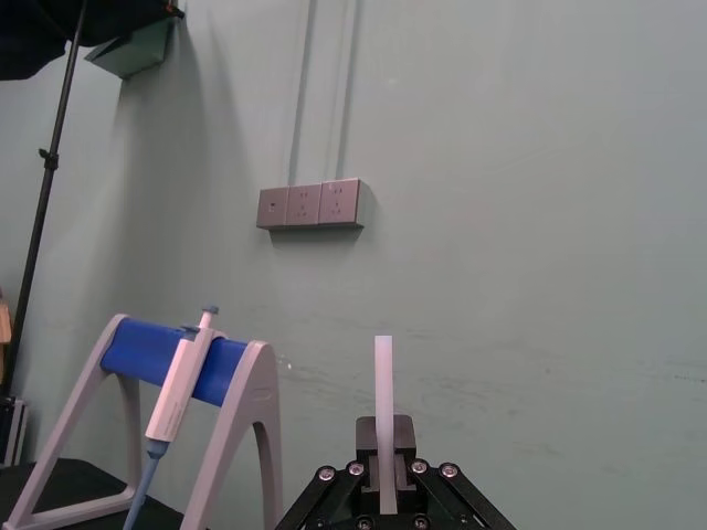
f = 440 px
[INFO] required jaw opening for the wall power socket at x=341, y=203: 9 cm.
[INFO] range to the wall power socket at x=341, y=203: 84 cm.
